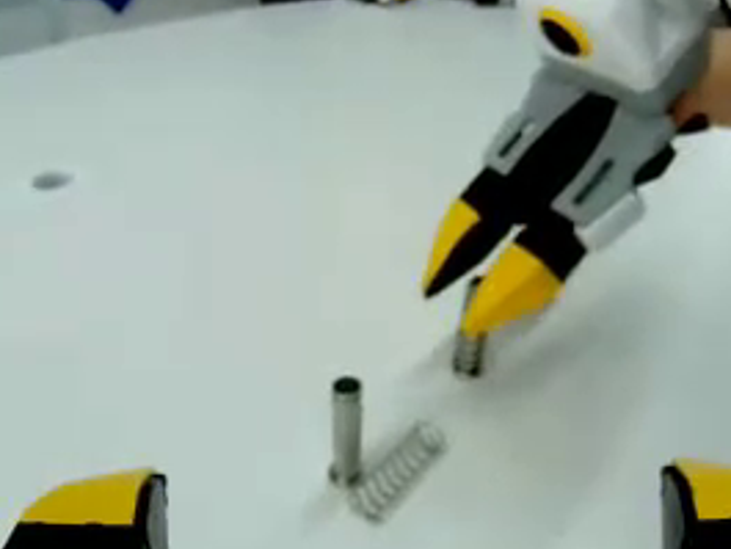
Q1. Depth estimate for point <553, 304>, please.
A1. ~35.6cm

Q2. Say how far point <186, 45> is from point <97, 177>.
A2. ~50.2cm

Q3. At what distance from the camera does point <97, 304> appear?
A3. ~33.1cm

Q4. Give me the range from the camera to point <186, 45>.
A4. ~87.4cm

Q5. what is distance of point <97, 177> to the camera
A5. ~46.8cm

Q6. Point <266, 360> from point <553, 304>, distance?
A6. ~17.9cm

